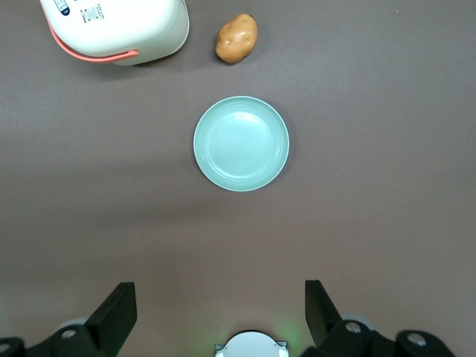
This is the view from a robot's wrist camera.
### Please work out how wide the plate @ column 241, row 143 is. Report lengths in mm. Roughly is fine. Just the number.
203

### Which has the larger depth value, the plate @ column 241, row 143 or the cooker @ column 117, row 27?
plate

